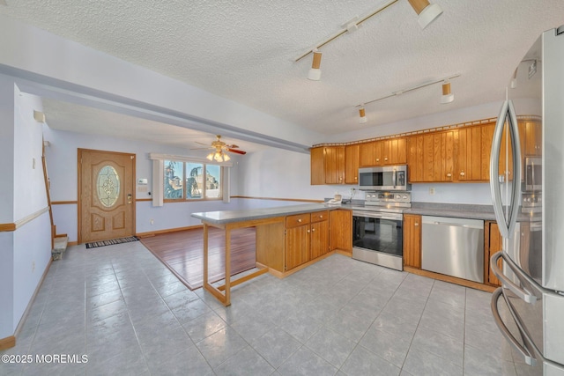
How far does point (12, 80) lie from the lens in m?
1.69

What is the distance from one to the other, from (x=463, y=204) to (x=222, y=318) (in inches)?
146

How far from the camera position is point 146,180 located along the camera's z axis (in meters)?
5.39

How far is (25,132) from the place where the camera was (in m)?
2.24

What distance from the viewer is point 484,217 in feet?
8.34

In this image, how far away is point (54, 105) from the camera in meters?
3.01

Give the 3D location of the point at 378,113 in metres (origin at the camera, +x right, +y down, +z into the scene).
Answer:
(1.59, -1.23, 3.38)

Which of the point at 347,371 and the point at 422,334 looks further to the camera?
the point at 422,334

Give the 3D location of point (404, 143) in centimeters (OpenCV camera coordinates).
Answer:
(204, -75, 340)

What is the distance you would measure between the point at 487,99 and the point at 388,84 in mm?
1654

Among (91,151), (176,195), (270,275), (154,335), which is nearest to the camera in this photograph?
(154,335)

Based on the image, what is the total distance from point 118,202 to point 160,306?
3.96 meters

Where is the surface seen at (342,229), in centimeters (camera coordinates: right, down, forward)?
(111, 76, 378)

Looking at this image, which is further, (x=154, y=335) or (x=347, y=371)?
(x=154, y=335)

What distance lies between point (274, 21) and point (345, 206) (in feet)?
10.2

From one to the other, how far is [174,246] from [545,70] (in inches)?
204

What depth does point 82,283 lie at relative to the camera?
267 centimetres

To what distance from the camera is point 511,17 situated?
1490 millimetres

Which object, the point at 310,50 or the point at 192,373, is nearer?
the point at 192,373

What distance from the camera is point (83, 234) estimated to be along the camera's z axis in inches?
177

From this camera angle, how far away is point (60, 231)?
168 inches

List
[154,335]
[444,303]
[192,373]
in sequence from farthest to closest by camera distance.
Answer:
[444,303], [154,335], [192,373]

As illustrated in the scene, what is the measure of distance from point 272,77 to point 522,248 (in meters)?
2.37
